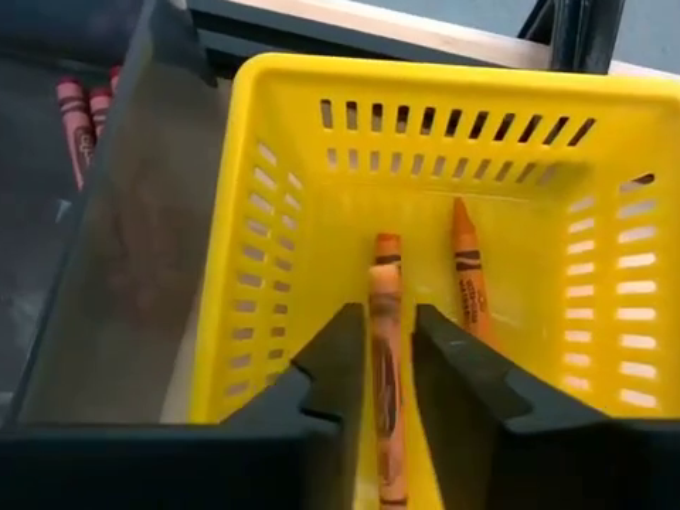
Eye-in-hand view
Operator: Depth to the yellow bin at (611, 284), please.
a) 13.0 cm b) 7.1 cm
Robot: a
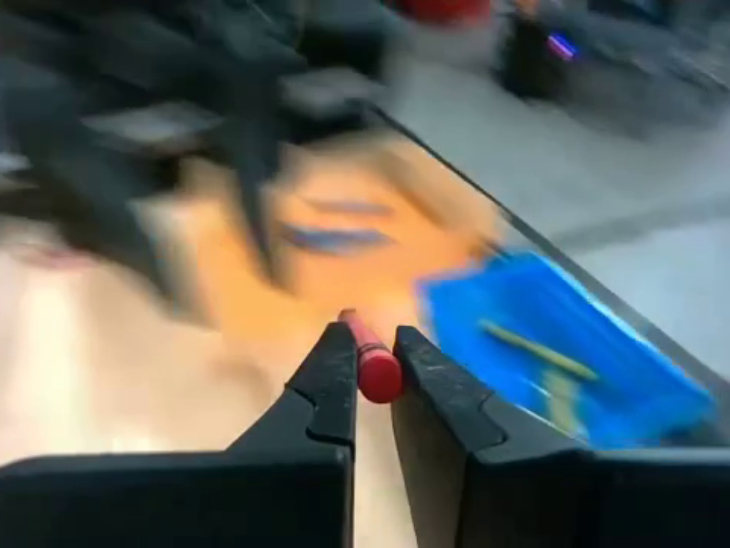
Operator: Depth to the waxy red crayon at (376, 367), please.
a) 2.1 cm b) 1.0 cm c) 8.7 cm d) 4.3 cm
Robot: c
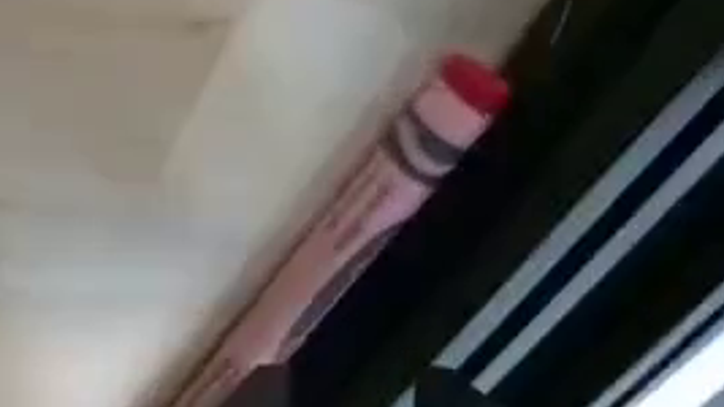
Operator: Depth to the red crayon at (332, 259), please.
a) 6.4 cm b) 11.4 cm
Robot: b
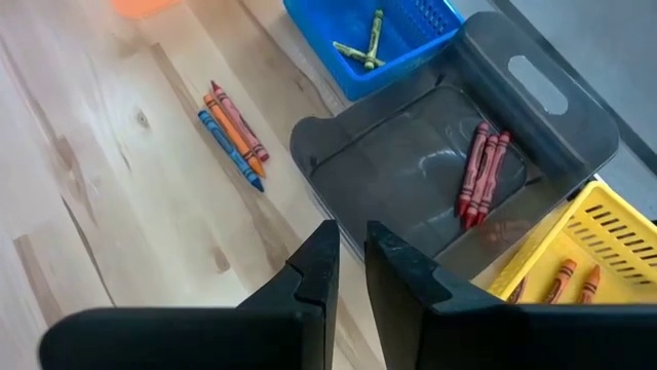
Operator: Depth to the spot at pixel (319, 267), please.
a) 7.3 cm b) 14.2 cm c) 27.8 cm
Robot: a
